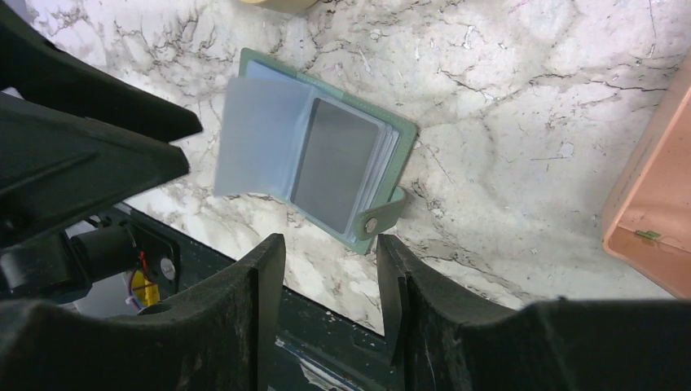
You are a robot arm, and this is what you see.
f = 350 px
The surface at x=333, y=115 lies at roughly 25.1 centimeters from the camera.
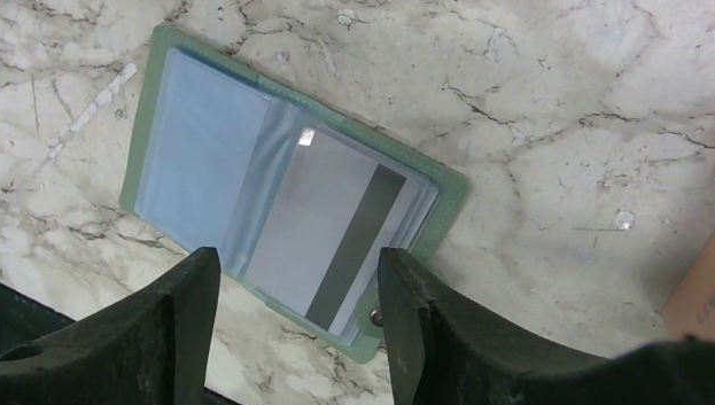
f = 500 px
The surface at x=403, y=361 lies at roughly 11.5 centimeters from the camera.
